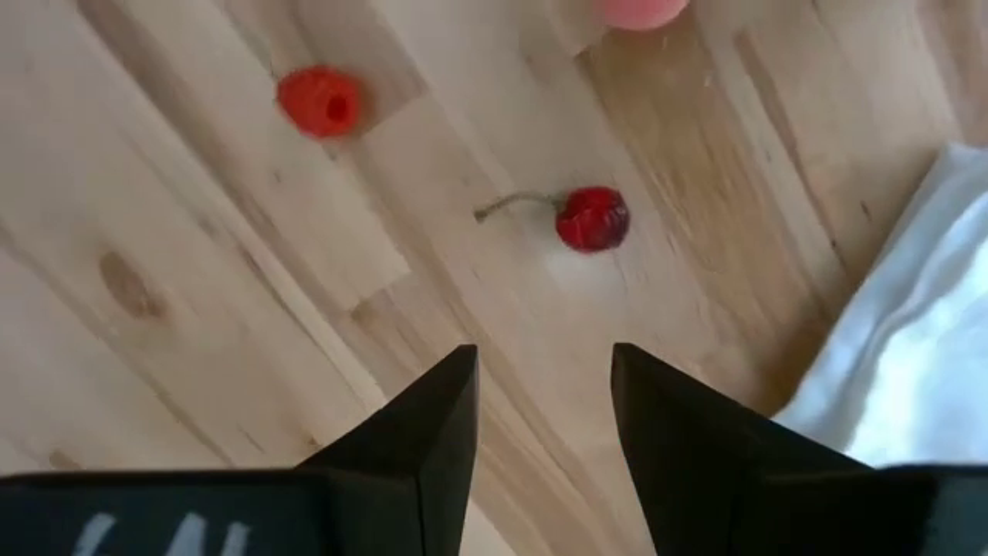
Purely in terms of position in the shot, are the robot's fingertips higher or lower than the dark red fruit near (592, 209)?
Lower.
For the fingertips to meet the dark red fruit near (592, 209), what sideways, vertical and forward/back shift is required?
Right by 0.018 m, up by 0.019 m, forward by 0.065 m.
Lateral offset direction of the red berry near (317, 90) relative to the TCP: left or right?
Left.
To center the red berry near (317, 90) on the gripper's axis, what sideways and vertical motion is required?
Left by 0.068 m, up by 0.056 m.
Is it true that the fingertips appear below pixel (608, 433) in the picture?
No.
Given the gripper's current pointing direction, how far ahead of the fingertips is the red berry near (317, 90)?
0.068 m.
